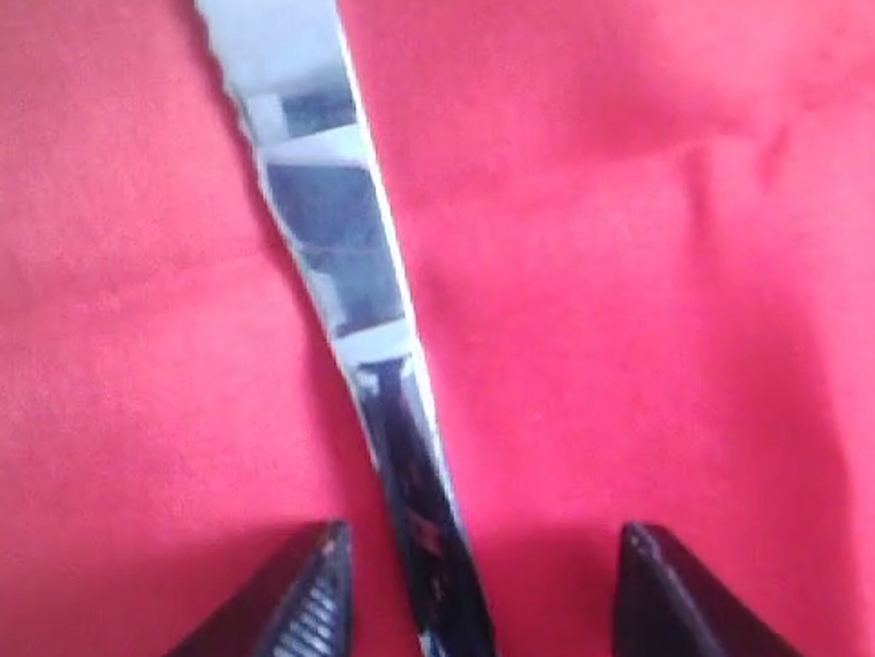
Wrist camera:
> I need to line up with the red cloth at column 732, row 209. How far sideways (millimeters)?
Around 32 mm right.
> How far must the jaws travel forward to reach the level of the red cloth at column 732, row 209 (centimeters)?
The red cloth at column 732, row 209 is 2.0 cm ahead.
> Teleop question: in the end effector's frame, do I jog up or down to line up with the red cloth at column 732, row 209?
Move the gripper up.
